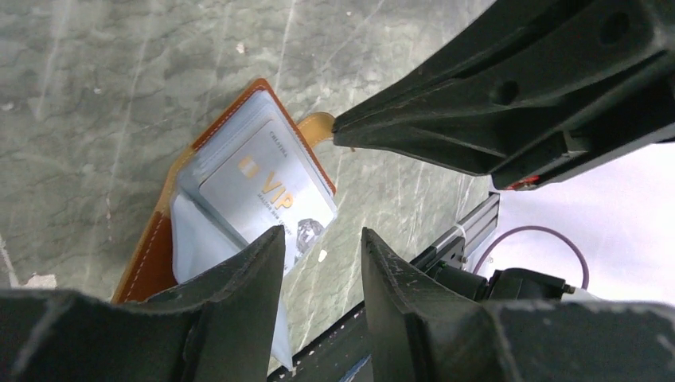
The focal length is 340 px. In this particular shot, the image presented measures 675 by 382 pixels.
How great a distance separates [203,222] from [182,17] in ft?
0.320

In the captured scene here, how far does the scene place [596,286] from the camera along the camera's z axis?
580mm

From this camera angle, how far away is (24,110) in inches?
4.91

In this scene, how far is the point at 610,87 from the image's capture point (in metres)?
0.103

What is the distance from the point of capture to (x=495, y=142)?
0.153m

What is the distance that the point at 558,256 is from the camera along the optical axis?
23.89 inches

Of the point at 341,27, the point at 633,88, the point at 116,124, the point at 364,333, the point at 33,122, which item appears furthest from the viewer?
the point at 364,333

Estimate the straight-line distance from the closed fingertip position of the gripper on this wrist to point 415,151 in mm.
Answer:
63

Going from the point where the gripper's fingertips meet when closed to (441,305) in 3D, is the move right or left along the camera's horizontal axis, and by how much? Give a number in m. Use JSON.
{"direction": "right", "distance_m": 0.027}

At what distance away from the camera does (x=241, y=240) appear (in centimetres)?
18.8

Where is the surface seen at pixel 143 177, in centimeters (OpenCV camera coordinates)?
(-9.1, -0.7, 16.0)

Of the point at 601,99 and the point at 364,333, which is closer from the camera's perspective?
the point at 601,99

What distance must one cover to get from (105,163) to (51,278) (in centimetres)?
5.2

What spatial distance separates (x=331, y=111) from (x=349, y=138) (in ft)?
0.303

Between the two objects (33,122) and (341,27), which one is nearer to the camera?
(33,122)

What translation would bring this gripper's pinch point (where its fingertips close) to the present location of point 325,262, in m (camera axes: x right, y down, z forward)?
(-0.003, 0.038, 0.129)

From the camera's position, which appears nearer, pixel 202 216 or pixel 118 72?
pixel 118 72

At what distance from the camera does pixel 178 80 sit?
164mm

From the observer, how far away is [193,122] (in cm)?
17.4

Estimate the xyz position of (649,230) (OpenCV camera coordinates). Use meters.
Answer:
(0.468, 0.056, 0.509)

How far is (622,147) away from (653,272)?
0.571 metres

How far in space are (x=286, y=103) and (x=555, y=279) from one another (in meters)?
0.329

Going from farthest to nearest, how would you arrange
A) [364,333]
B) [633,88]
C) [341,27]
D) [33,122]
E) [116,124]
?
[364,333] → [341,27] → [116,124] → [33,122] → [633,88]

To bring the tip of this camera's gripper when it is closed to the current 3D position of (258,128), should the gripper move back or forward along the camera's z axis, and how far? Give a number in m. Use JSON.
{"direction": "forward", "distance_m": 0.029}

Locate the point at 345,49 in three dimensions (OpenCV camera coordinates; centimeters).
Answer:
(0.7, -10.5, 25.1)

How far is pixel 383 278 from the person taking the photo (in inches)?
3.47

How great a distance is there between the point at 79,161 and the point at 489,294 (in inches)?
15.66
